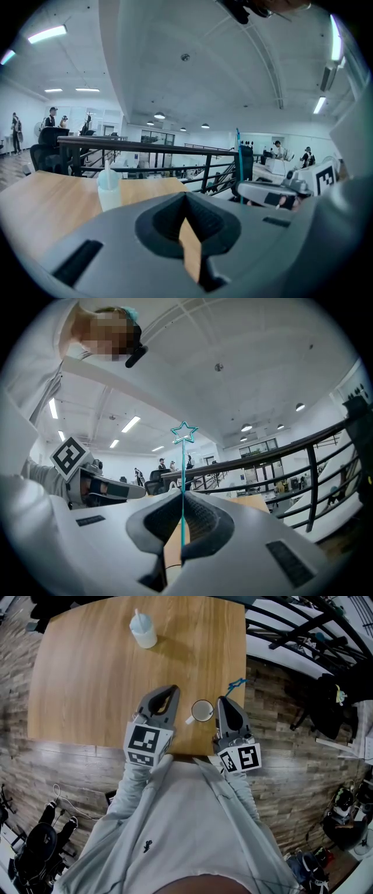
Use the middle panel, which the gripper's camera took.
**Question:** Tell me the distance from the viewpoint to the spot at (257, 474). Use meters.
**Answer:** 5.481 m

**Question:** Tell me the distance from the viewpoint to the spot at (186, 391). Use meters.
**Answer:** 2.332 m

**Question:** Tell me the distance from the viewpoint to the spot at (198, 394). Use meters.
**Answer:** 2.878 m

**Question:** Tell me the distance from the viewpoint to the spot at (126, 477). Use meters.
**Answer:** 5.210 m

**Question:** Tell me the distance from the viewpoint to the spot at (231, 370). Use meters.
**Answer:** 2.017 m

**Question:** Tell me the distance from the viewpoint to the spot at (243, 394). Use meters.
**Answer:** 2.942 m

